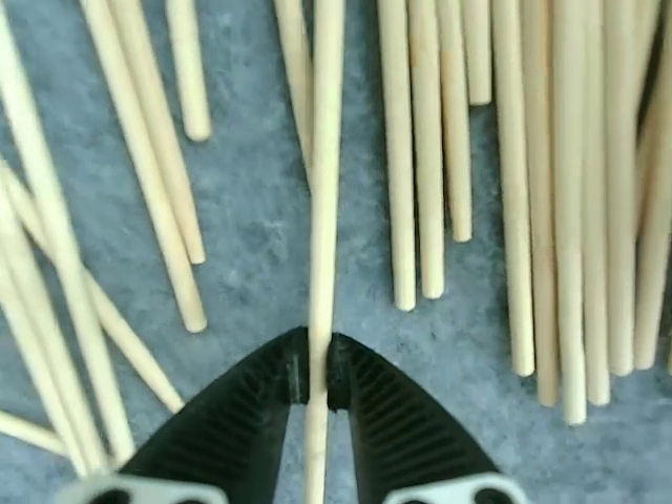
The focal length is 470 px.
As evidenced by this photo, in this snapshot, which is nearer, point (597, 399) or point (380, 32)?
point (380, 32)

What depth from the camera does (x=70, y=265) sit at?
4.74 inches

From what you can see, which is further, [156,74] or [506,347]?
[506,347]

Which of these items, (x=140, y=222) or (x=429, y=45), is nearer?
(x=429, y=45)

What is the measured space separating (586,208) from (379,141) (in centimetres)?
5.1

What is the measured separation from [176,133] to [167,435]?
2.65 inches

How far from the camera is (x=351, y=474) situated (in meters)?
0.15

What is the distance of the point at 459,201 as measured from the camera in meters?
0.11

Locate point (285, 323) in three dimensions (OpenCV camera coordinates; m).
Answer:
(-0.018, 0.020, 0.133)

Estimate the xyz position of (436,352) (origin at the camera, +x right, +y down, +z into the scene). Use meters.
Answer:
(0.025, 0.029, 0.136)

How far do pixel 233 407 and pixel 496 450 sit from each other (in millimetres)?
94

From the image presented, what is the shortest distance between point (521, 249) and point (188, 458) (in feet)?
0.29

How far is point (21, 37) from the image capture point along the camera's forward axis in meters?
0.10

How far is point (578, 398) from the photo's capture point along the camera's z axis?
132 millimetres

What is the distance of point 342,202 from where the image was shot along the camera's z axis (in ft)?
0.39

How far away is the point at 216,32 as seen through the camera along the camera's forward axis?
0.10 metres

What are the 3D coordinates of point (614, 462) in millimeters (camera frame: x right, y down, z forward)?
(85, 67, 151)

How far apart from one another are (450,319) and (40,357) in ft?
0.37

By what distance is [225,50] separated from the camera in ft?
0.34

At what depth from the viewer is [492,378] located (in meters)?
0.14

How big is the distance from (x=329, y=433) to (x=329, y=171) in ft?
0.28
